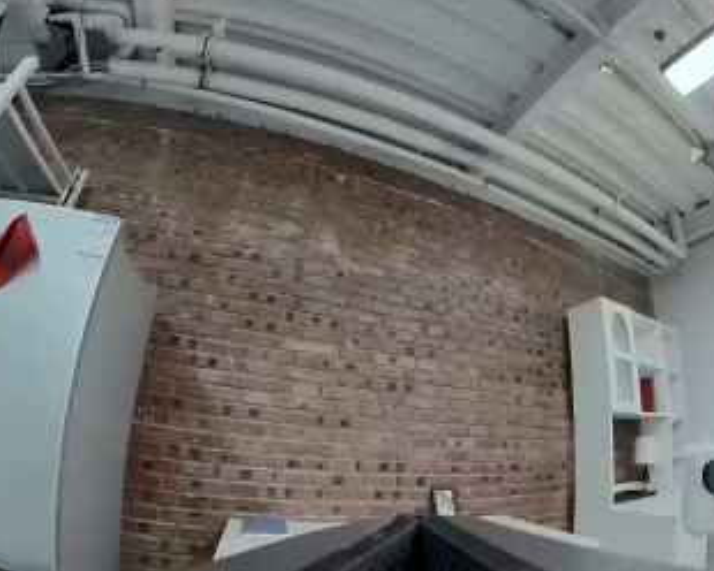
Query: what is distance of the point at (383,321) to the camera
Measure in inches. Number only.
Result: 62.1
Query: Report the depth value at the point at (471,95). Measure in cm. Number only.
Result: 184.7
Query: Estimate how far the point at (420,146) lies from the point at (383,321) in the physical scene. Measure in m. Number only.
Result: 0.902
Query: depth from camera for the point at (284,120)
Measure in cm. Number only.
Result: 166.5
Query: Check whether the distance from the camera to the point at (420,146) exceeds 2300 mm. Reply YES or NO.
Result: NO
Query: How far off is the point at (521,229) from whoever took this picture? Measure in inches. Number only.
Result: 82.8
